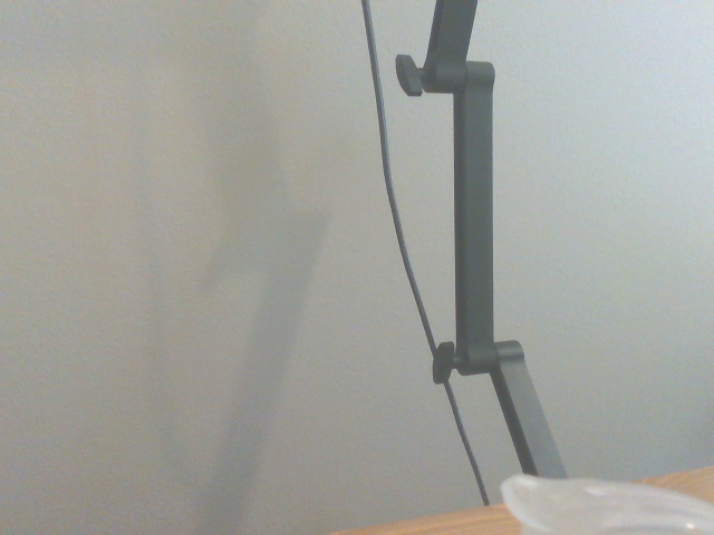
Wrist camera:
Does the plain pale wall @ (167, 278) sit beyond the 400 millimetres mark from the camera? yes
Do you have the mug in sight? no
